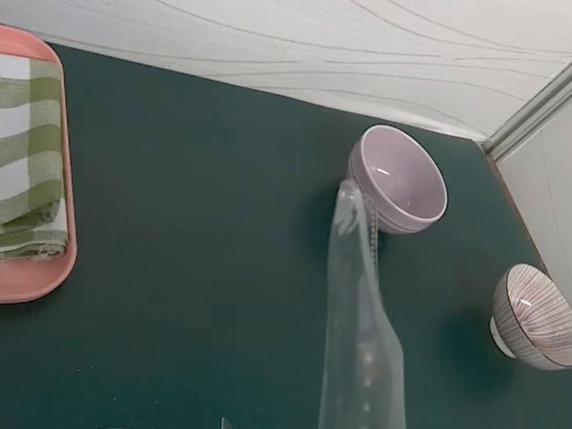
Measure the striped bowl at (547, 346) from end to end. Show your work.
Physical size: about 10.8 cm
Opposite edges: (500, 279), (564, 368)
Size in the image = sqrt((564 - 500)^2 + (368 - 279)^2) = 110 px
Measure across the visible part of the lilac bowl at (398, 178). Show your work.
Physical size: about 11.3 cm
Opposite edges: (367, 129), (426, 226)
Size in the image = sqrt((426 - 367)^2 + (226 - 129)^2) = 114 px
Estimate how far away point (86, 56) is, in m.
0.477
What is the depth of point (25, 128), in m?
0.380
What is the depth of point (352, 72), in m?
0.638
